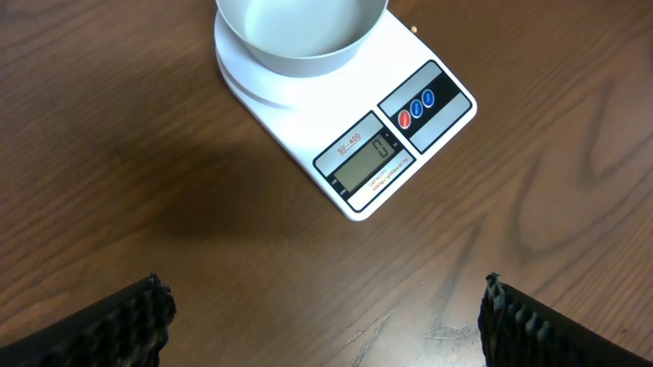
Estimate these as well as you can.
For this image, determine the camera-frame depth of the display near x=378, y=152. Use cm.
The depth is 26.9cm.
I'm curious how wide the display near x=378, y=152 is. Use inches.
0.8in wide.
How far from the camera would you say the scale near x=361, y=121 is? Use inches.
It's about 10.6in away.
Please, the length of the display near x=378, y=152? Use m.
around 0.051m
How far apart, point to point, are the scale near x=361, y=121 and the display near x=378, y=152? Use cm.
About 2.8cm, straight-line.
